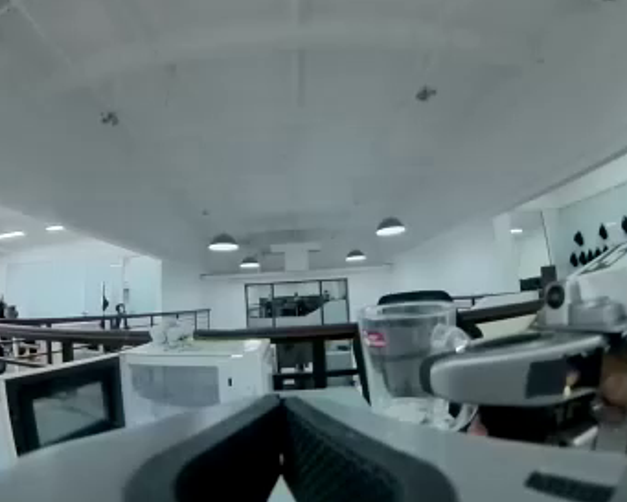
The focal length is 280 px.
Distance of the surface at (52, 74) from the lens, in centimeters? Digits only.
183.3
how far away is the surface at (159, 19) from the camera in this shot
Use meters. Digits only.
1.832
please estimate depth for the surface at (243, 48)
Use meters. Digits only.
2.365
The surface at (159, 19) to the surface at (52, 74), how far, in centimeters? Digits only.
130.4
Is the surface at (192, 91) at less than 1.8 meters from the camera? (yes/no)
no
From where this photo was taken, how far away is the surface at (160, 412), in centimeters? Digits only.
67.1
